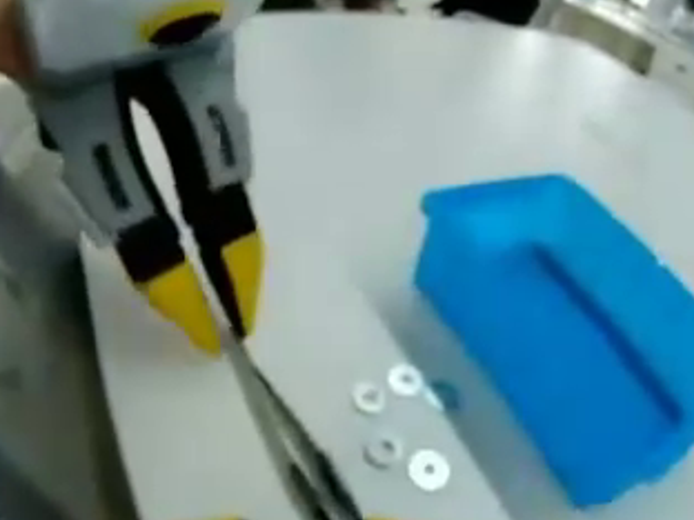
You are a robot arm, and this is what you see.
Could you estimate how far point (105,90) is from the camera? Roughly is fine. Write numbers in words. -> Fifteen centimetres.
What distance separates point (183,383) from the camera? Roughly is fine. Write numbers in words. -> Nineteen centimetres.
Depth to point (414,423), please. Roughly is fine. Write numbers in words. -> Twenty centimetres.
Next: point (563,238) or point (481,396), which is closer to the camera? -> Point (481,396).
